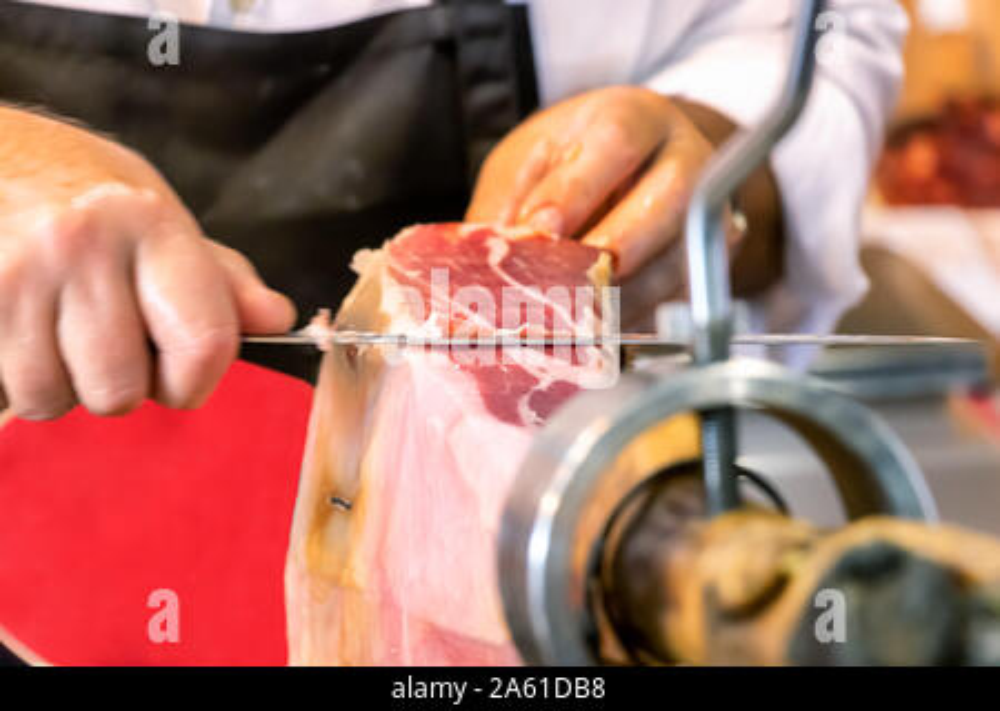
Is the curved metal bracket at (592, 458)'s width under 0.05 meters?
No.
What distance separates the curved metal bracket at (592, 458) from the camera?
0.459 meters.
